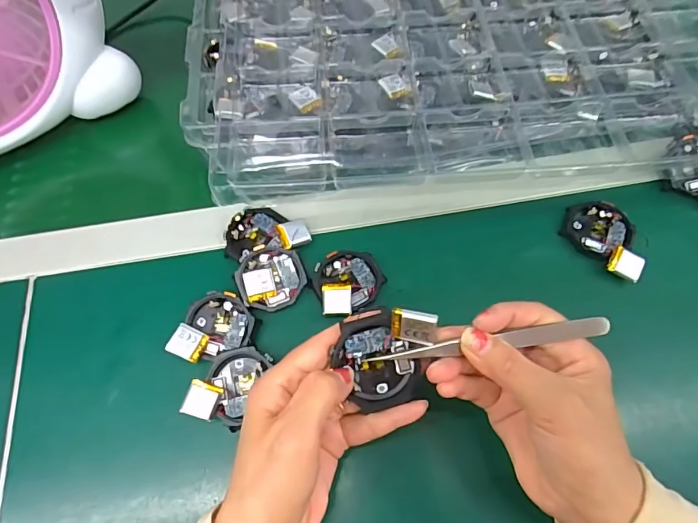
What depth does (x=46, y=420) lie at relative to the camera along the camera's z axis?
1.034 ft

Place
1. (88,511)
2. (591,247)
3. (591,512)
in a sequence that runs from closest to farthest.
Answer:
(591,512) < (88,511) < (591,247)

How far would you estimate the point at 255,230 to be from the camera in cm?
37.2

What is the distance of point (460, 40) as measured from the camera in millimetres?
411

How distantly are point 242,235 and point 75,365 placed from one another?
15.3 cm

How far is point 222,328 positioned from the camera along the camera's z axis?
0.34m

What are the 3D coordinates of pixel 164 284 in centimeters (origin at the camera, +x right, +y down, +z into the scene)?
(-14.4, 1.8, 35.5)

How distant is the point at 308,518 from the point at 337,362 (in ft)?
0.27

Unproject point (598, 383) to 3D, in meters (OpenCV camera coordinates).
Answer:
(0.128, 0.063, 0.233)

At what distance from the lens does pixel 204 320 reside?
339 millimetres

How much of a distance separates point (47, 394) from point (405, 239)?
0.29m

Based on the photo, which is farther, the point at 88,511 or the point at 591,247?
the point at 591,247

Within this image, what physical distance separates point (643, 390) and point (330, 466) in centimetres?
23.0

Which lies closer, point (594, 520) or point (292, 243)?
point (594, 520)

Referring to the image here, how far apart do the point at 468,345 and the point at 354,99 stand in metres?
0.24

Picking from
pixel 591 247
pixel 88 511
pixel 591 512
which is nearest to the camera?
pixel 591 512

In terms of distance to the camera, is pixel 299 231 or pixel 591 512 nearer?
pixel 591 512

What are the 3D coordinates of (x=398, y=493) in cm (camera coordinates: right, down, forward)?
(3.2, 15.1, 29.5)

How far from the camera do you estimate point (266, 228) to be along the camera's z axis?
36.9cm

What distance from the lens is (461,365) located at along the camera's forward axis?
0.24 m

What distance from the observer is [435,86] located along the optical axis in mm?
388

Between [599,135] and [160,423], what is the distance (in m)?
0.39

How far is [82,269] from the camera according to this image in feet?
1.20
